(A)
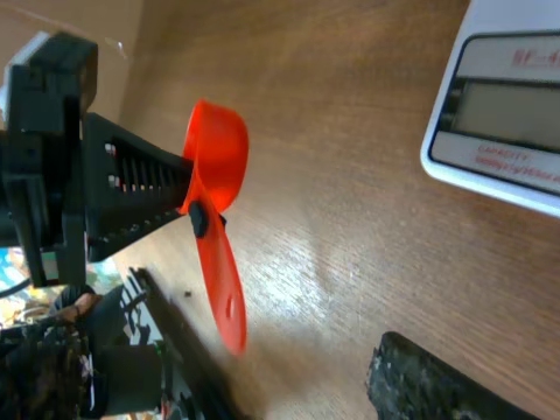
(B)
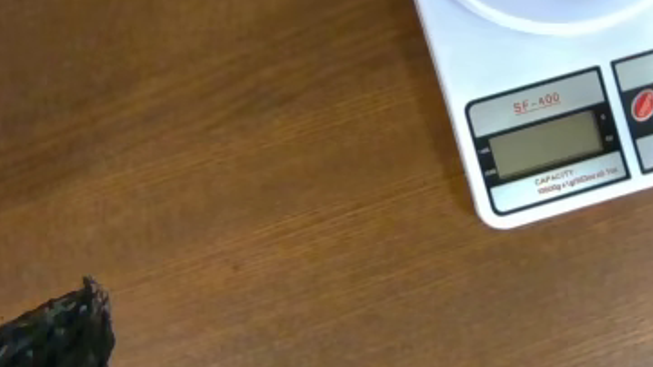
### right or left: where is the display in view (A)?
right

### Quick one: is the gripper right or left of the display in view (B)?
left

